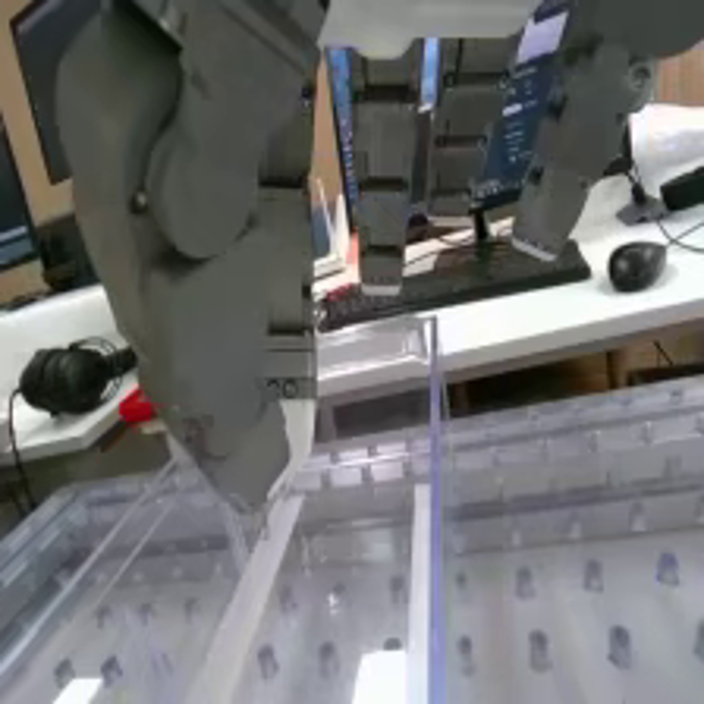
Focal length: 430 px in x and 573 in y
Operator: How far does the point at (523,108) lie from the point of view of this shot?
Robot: I'd estimate 80.5 centimeters.
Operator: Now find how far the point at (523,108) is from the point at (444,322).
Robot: Straight line: 39.1 centimeters.
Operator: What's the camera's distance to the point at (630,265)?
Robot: That's 55.3 centimeters.
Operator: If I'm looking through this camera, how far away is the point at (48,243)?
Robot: I'd say 108.7 centimeters.
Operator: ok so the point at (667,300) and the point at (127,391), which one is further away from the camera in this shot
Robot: The point at (127,391) lies farther out.
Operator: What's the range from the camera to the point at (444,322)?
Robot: Depth: 65.1 centimeters.
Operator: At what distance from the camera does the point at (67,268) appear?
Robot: 106.8 centimeters or so.
